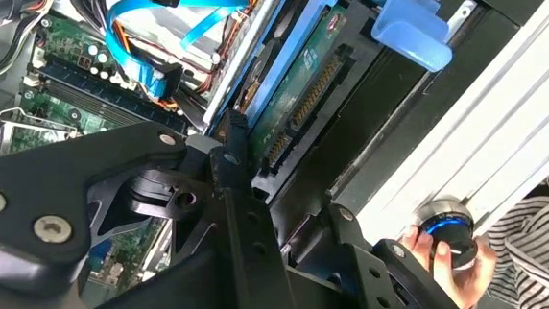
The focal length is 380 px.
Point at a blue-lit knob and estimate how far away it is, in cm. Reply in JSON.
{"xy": [449, 227], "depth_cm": 41.8}
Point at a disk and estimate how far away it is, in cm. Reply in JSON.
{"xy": [304, 88], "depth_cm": 12.5}
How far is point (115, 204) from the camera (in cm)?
10.0
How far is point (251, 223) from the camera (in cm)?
8.8
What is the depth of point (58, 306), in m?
0.064
